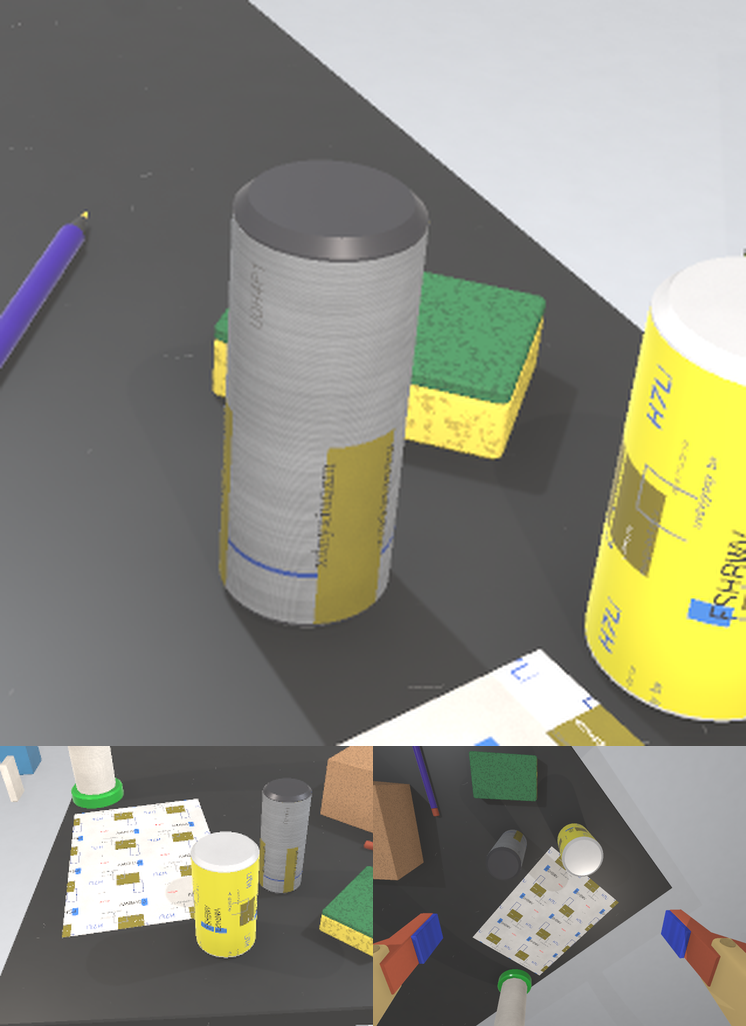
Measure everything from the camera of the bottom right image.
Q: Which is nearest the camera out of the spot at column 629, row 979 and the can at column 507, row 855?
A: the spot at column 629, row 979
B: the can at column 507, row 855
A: B: the can at column 507, row 855
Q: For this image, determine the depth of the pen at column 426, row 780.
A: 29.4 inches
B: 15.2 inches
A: B: 15.2 inches
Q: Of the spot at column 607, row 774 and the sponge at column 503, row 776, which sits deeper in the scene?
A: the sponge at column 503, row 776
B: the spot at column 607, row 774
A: B: the spot at column 607, row 774
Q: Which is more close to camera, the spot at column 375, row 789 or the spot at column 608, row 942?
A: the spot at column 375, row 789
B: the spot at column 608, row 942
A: A: the spot at column 375, row 789
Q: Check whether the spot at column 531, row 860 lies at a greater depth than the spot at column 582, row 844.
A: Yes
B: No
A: A: Yes
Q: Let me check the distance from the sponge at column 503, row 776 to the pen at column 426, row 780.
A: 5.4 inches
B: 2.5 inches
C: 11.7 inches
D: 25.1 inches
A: A: 5.4 inches
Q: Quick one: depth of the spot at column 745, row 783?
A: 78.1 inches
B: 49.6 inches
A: B: 49.6 inches
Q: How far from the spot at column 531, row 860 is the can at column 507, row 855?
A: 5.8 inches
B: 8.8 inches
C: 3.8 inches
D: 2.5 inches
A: A: 5.8 inches
